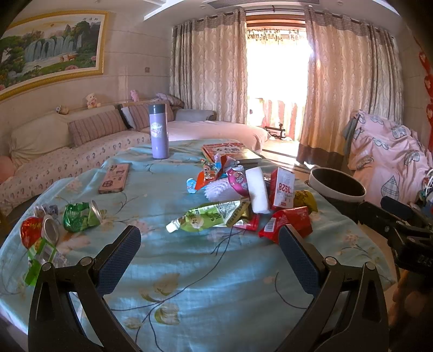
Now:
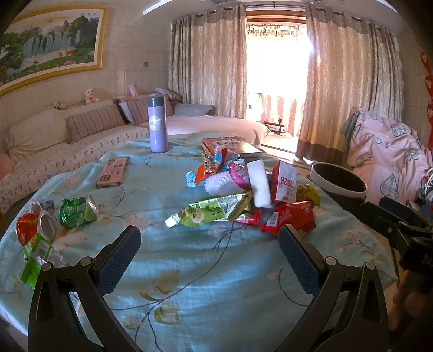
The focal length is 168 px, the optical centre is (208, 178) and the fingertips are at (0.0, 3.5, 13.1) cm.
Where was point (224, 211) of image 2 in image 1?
[223, 216]
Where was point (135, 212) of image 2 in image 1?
[137, 218]
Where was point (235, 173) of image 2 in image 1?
[233, 179]
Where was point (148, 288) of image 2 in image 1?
[149, 290]
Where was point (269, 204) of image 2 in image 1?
[267, 210]
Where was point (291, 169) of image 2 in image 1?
[289, 175]
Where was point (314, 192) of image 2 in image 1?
[311, 197]
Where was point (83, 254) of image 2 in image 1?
[84, 255]
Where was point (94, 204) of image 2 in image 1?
[97, 209]
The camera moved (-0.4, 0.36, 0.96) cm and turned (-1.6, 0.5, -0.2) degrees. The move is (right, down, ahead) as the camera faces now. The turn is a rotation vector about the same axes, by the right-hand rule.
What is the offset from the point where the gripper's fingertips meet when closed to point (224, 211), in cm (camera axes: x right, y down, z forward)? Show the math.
In image 1: (223, 216)
Lens distortion: small
Corrected for the turn = (223, 216) rotated by (1.6, -0.5, 0.2) degrees = (221, 211)
Parallax in x = 221 − 224 = -3 px, too small to triangulate
Depth ≈ 25.5 cm
Right of the camera = (x − centre x) × depth / focal length = (224 − 208) × 25.5 / 168 = 2.4 cm
Down from the camera = (y − centre y) × depth / focal length = (211 − 178) × 25.5 / 168 = 5.0 cm
Offset = (right, down, depth) − fingertips = (2.4, 5.0, 25.5) − (0.0, 3.5, 13.1) = (2.4, 1.5, 12.4) cm
Between the fingers? no
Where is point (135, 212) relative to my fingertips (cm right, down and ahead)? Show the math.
In image 1: (137, 218)
Lens distortion: small
Corrected for the turn = (137, 218) rotated by (1.6, -0.5, 0.2) degrees = (136, 213)
Parallax in x = 136 − 135 = 1 px, too small to triangulate
Depth ≈ 28.7 cm
Right of the camera ≈ -13.6 cm
Down from the camera ≈ 6.4 cm
Offset = (right, down, depth) − fingertips = (-13.6, 6.4, 28.7) − (0.0, 3.5, 13.1) = (-13.6, 2.9, 15.6) cm
Between the fingers? no
